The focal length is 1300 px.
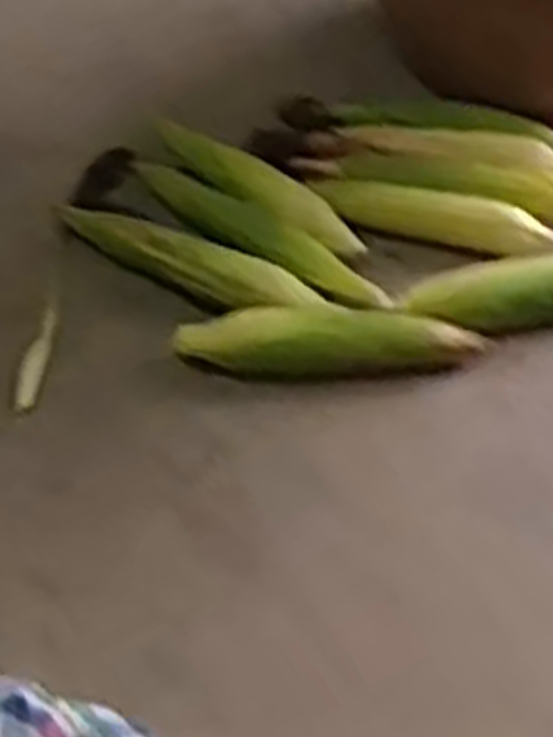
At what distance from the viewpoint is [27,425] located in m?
1.213

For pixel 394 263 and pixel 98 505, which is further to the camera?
pixel 394 263

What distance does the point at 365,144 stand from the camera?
4.647 feet

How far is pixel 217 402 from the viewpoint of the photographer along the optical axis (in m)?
1.236

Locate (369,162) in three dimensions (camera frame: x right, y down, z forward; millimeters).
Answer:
(100, -222, 1398)

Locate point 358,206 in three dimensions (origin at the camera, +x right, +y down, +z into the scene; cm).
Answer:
(8.6, -17.2, 137.6)

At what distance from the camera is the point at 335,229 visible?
1.308 m

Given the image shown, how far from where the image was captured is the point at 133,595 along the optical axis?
1.152 meters

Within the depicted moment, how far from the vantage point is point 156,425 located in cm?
121.7

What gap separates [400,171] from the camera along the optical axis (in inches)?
54.56

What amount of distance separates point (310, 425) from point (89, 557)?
0.785 feet

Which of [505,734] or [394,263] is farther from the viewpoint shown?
[394,263]

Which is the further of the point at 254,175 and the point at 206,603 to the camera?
the point at 254,175

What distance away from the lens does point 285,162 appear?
1416mm

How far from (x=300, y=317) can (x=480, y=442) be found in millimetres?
203

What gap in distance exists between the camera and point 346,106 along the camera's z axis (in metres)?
1.465

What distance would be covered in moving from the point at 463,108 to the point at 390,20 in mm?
134

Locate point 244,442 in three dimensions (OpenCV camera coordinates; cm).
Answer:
(-3.0, 6.8, 122.5)

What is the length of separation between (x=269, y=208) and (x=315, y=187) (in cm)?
10.6

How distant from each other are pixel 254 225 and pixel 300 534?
315 mm

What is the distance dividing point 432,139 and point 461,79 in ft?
0.297
